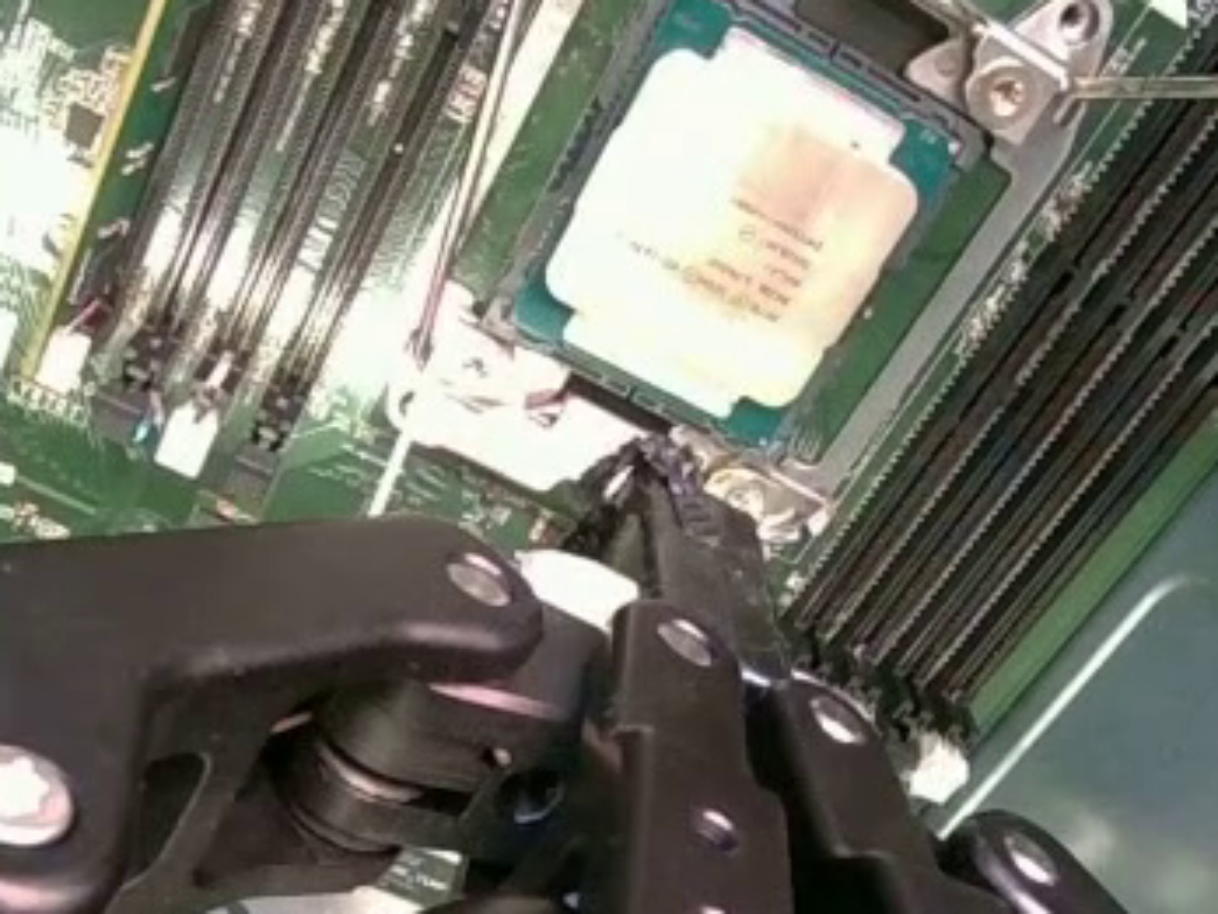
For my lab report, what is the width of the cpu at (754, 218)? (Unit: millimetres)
Close to 43 millimetres.

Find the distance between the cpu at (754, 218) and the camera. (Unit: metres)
The depth is 0.196 metres.

